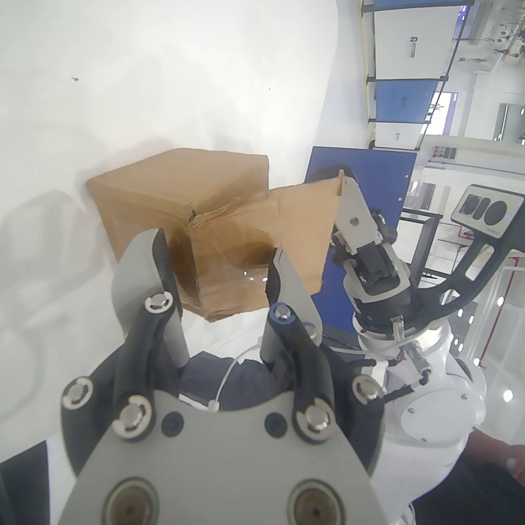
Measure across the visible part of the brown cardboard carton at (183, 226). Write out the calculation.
Actual size ≈ 14.6 cm
Edge pixels: (97, 207), (325, 258)
Size in pixels = √((325 − 97)² + (258 − 207)²) = 234 px
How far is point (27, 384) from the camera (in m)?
0.140
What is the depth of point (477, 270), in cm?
19.0
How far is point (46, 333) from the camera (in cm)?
14.4
